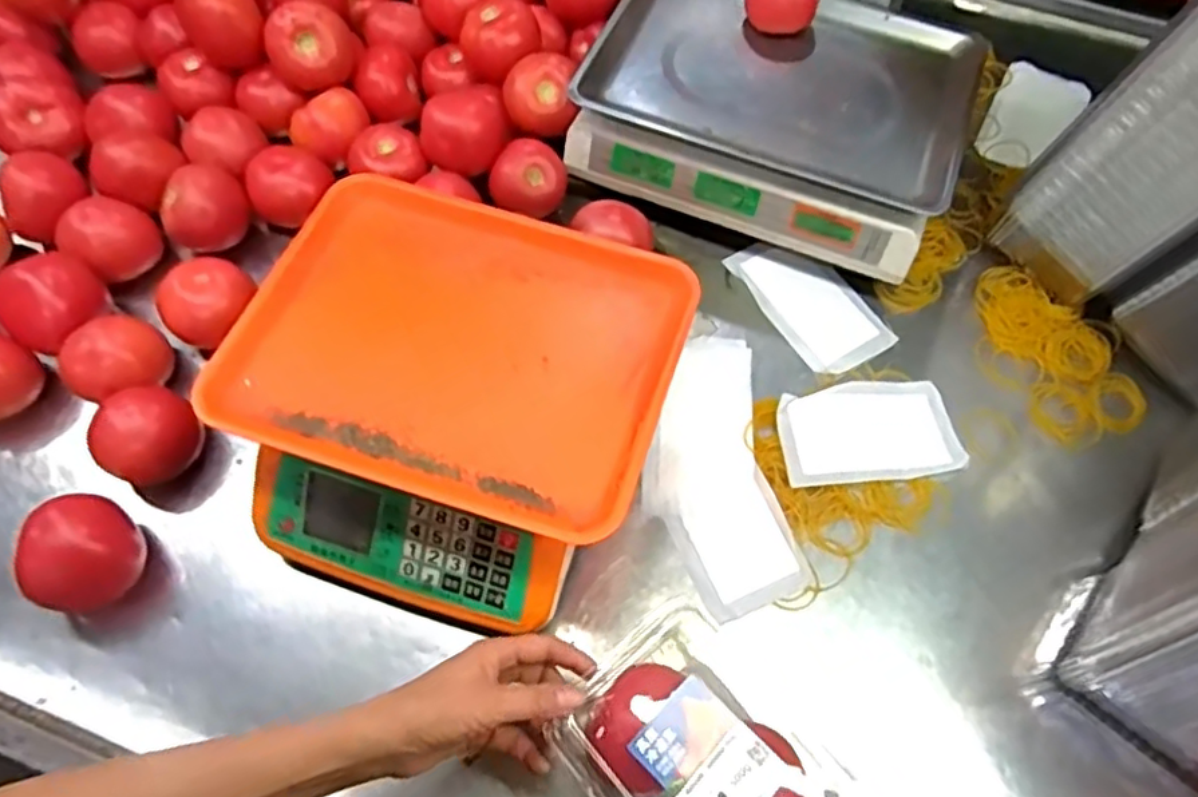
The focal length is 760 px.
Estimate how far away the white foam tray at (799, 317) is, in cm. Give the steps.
Endpoints: (757, 244), (862, 364)
Physical size ≈ 15.1 cm
Size in pixels = √((862 - 757)² + (364 - 244)²) = 159 px
Depth = focal length · physical size / size in pixels = 760 · 15.1 / 159 = 72.2 cm
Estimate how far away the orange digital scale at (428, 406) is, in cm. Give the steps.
Endpoints: (205, 363), (634, 502)
Physical size ≈ 34.0 cm
Size in pixels = √((634 - 205)² + (502 - 363)²) = 451 px
Depth = focal length · physical size / size in pixels = 760 · 34.0 / 451 = 57.3 cm
